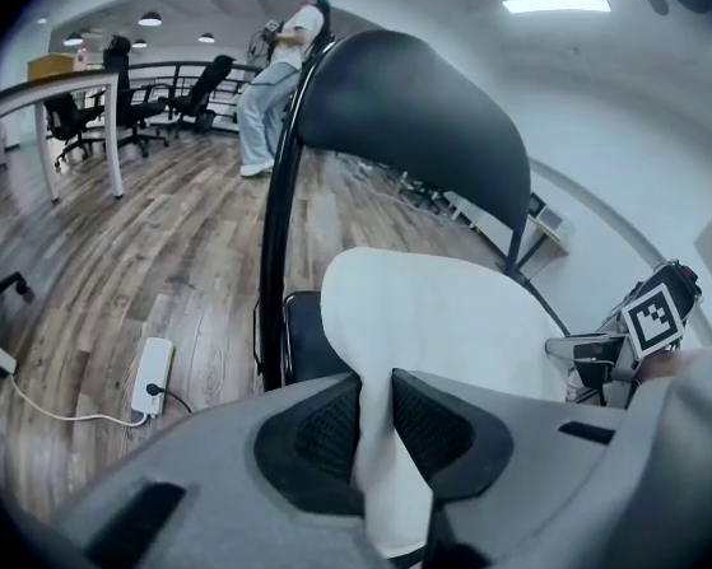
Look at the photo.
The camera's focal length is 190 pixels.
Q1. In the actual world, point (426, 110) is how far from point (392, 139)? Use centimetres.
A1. 5.8 centimetres.

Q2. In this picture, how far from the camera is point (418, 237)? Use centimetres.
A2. 163.4 centimetres.

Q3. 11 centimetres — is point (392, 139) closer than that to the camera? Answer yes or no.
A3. No.

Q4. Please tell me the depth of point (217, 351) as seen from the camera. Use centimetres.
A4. 52.2 centimetres.

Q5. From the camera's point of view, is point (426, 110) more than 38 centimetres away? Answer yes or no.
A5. No.

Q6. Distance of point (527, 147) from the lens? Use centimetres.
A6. 173.9 centimetres.

